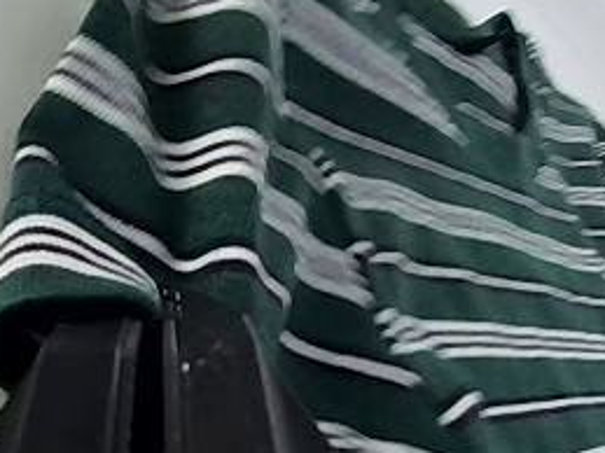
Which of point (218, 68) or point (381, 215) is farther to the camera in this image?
point (381, 215)

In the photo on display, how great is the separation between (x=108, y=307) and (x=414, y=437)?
0.305 feet

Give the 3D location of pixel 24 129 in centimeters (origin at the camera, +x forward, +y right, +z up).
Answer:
(10.3, -4.2, 1.5)

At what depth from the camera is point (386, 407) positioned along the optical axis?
0.151 meters

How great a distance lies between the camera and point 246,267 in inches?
4.40

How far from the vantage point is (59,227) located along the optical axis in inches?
3.55

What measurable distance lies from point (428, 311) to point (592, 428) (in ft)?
0.287

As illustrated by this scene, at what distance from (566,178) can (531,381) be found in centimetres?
15.8

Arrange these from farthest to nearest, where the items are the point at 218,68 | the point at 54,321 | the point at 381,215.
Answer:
the point at 381,215, the point at 218,68, the point at 54,321

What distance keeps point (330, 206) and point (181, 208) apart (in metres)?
0.066

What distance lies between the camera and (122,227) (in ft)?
0.326

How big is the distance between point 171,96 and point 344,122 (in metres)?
0.077

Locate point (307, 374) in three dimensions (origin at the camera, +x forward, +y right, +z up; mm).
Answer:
(137, 1, -29)

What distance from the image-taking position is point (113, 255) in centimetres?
9.0

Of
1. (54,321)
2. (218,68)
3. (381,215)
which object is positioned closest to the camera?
(54,321)

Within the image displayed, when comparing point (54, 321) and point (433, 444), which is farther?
point (433, 444)

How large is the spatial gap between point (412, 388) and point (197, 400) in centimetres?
10.2

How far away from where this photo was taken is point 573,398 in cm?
23.5

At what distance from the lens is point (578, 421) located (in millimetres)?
228

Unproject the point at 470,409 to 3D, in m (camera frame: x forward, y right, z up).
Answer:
(0.176, 0.039, -0.044)

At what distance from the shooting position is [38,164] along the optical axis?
99mm

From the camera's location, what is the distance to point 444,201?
225 mm
